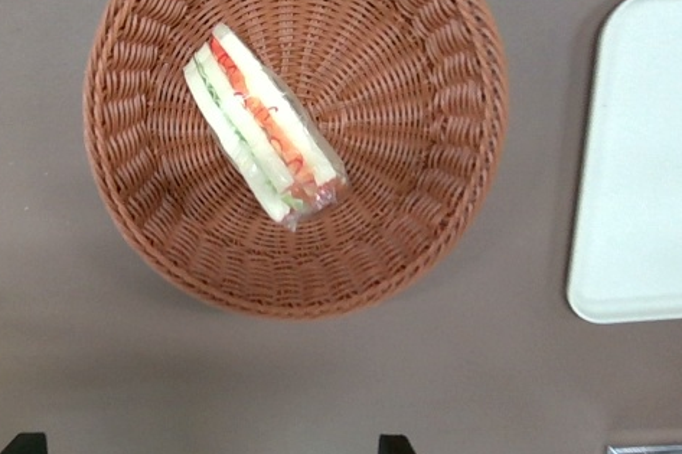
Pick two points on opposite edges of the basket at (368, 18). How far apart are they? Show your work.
Actual size ≈ 28.7 cm
Edges: (85, 113), (505, 113)
Size in the image = 505 − 85 = 420 px
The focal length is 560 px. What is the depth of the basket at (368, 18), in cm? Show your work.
Distance = focal length × actual size ÷ size in the image = 560 × 28.7 ÷ 420 = 38.3 cm
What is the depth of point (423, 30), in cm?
39.5
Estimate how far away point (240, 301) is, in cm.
43.6
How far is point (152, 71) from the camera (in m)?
0.415
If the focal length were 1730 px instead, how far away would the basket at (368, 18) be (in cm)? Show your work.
Distance = focal length × actual size ÷ size in the image = 1730 × 28.7 ÷ 420 = 118.2 cm
